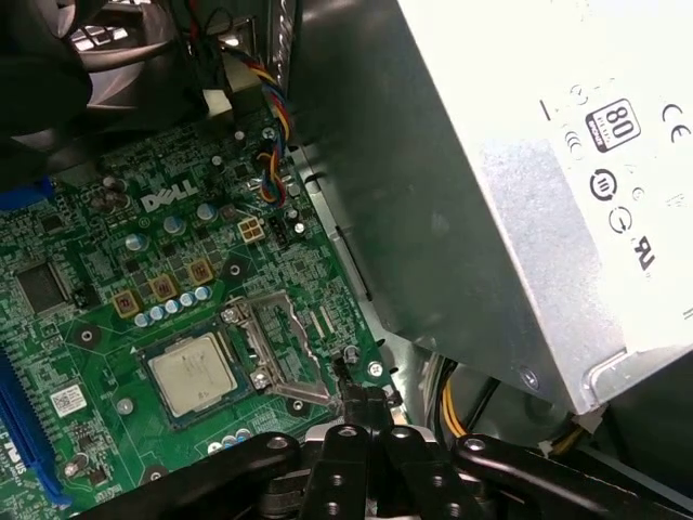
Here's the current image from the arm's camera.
Left or right: which way does the grey power supply box @ 521,163 travel to reach the green motherboard @ 118,275 in this shot?
Left.
Seen from the camera, does the grey power supply box @ 521,163 appear farther or closer than the cpu?
Closer.
Imagine someone sliding the cpu over to the grey power supply box @ 521,163. Right or left, in the image?
Right.
